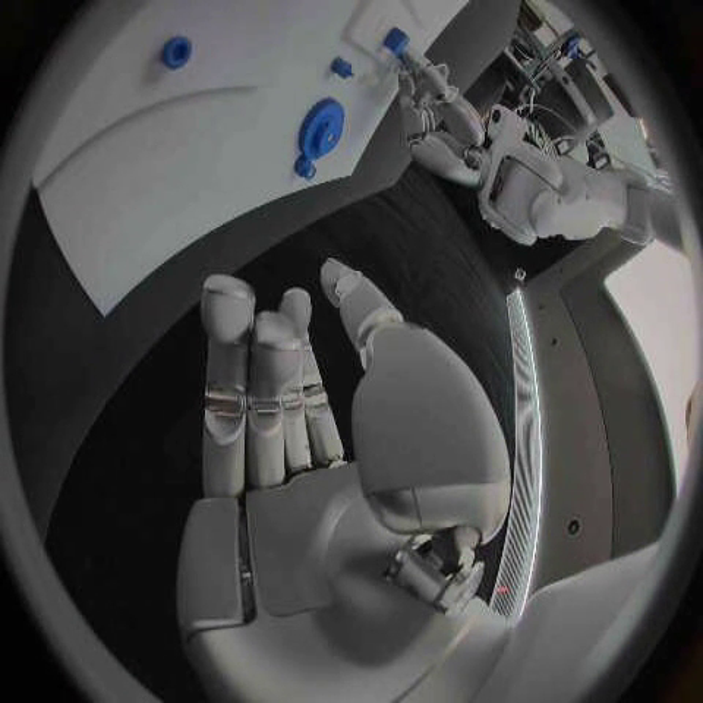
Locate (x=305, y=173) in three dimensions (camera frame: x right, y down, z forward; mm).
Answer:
(-45, -161, 188)

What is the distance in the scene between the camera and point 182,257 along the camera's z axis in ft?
0.477

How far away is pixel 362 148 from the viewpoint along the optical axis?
26.2 cm

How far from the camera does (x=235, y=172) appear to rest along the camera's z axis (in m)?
0.127

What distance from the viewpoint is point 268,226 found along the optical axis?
24.6 cm

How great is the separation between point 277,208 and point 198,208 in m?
0.133

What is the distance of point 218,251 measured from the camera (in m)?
0.190

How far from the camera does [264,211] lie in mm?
217

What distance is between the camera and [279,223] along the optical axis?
0.858ft

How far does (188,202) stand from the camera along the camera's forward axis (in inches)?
4.22

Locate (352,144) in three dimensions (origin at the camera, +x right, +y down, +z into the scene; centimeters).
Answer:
(1.0, -24.7, 23.3)

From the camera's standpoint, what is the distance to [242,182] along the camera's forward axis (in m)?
0.142

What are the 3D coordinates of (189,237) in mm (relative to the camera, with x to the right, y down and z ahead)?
(-136, -79, 130)
